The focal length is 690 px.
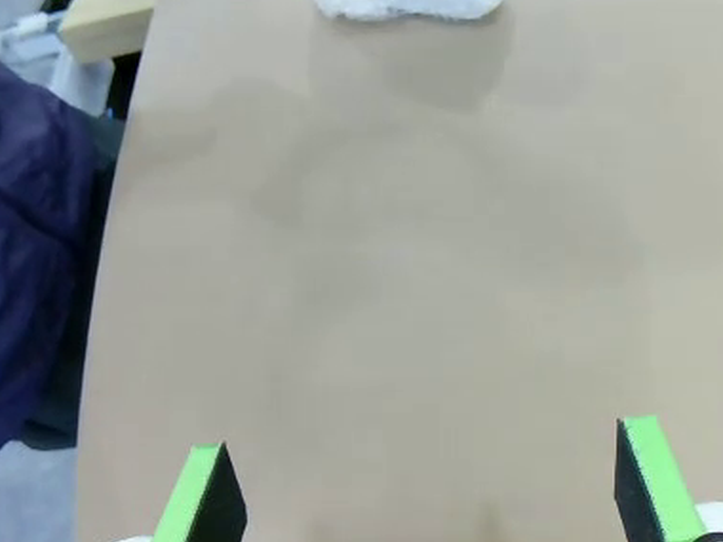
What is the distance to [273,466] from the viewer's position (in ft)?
1.406

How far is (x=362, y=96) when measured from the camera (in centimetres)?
52.1

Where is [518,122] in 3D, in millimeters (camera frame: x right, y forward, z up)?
(114, 491, 109)

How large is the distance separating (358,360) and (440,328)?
57 mm

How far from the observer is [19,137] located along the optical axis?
55.7 cm

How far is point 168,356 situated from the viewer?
0.467m

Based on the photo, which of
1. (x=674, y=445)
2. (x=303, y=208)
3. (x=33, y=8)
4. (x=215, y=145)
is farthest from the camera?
(x=33, y=8)

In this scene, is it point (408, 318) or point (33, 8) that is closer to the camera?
point (408, 318)

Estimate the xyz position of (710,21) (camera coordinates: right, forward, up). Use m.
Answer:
(0.289, 0.501, 0.209)

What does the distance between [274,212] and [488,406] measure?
20.3 centimetres

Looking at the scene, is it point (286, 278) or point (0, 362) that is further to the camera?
point (0, 362)

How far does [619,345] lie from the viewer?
0.420 m

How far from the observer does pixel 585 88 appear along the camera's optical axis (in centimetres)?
49.4

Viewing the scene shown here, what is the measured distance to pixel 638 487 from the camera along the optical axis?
0.115 metres

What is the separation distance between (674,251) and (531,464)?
17.4 cm

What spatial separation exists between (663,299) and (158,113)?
0.414 m

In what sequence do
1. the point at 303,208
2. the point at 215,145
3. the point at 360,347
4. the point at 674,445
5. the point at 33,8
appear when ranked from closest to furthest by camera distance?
the point at 674,445
the point at 360,347
the point at 303,208
the point at 215,145
the point at 33,8

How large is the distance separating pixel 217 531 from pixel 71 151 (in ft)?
1.922

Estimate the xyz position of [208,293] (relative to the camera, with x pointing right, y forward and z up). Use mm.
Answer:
(-108, 479, -16)

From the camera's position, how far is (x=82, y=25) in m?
1.553

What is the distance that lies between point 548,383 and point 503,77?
0.778ft

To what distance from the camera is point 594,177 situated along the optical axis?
466 millimetres

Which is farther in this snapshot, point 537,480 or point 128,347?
point 128,347
